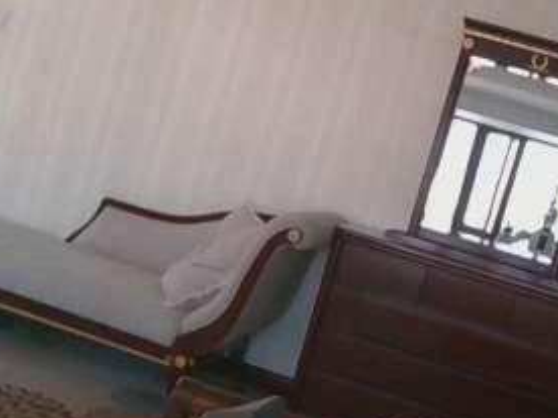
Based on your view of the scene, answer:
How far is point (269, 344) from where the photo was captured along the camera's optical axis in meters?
3.743

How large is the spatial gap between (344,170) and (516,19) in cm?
102.7

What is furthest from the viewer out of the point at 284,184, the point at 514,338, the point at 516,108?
the point at 284,184

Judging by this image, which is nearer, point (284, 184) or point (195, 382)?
point (195, 382)

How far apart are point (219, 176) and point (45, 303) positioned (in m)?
0.993

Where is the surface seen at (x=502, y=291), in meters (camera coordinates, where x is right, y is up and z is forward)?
(0.863, -0.321, 2.993)

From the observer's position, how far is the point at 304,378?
3.221 meters

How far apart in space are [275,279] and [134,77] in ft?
4.365

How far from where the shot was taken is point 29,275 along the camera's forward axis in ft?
10.703

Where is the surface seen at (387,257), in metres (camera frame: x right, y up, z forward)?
(0.429, -0.191, 3.118)

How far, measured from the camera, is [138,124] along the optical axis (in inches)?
154.66

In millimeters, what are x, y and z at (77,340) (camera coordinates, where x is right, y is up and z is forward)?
(-875, -587, 3736)

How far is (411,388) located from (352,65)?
148.2cm

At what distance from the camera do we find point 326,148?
3678 millimetres

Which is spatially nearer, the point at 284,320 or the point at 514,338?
the point at 514,338

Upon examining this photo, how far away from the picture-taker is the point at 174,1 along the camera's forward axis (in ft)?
12.724

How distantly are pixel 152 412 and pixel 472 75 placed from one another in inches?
75.46

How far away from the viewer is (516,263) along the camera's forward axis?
339.0cm

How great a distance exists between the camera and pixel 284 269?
3212 millimetres

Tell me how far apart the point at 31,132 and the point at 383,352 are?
81.07 inches

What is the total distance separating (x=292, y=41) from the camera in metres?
3.723

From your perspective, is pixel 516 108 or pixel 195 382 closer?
pixel 195 382

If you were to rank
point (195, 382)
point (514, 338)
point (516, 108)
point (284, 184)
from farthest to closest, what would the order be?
1. point (284, 184)
2. point (516, 108)
3. point (514, 338)
4. point (195, 382)
